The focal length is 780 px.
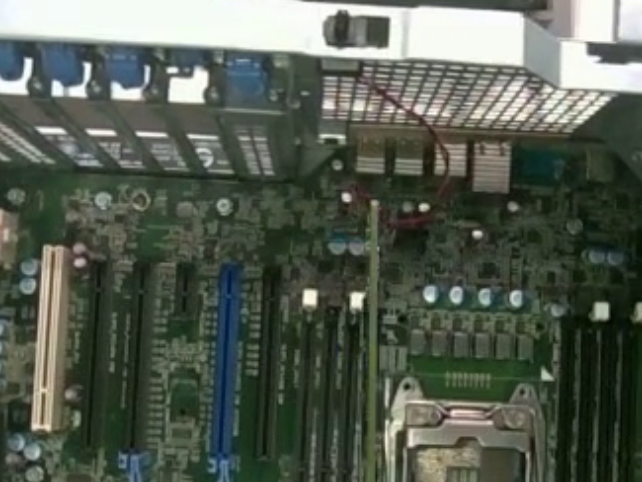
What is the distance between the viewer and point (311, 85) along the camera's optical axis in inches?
11.95

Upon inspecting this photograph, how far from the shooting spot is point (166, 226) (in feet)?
1.237

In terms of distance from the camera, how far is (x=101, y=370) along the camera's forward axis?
365 mm

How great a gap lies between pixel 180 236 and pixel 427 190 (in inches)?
4.75

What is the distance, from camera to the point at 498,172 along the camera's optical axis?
353 millimetres

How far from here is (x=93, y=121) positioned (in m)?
0.301

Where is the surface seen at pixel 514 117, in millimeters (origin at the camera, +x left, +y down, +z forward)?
(-81, -51, 330)

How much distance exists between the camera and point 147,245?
0.376 metres

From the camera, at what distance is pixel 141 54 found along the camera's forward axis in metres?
0.266

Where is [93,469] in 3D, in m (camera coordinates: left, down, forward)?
(0.107, 0.108, 0.359)

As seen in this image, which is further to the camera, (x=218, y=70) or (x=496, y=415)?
(x=496, y=415)

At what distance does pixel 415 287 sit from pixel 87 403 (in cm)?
16.3

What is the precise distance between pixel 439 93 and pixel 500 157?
62 millimetres

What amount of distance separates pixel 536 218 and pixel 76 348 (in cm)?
23.0

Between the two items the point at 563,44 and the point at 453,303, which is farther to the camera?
the point at 453,303

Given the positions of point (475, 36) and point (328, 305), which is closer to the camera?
point (475, 36)

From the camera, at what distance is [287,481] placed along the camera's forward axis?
0.359 m

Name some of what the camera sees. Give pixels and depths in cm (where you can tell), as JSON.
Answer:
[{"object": "ram", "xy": [372, 372]}, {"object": "motherboard", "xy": [490, 259], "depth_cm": 37.6}]
